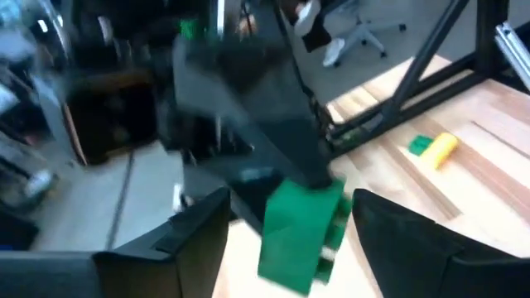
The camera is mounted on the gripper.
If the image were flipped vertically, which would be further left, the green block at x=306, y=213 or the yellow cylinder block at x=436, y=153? the green block
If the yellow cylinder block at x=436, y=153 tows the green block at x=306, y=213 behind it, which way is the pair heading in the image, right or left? right
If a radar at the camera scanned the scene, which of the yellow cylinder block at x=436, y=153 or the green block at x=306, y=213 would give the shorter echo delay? the green block
